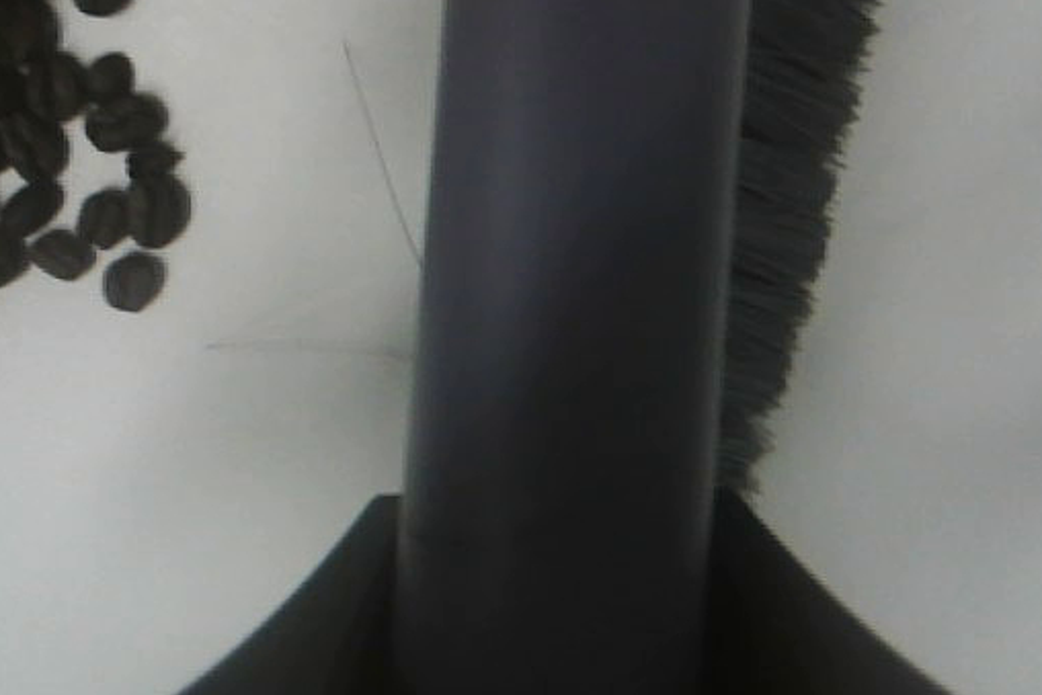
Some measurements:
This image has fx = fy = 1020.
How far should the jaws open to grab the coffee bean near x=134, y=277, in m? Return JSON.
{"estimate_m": 0.010}
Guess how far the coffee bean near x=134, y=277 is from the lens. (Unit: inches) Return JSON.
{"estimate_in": 6.3}
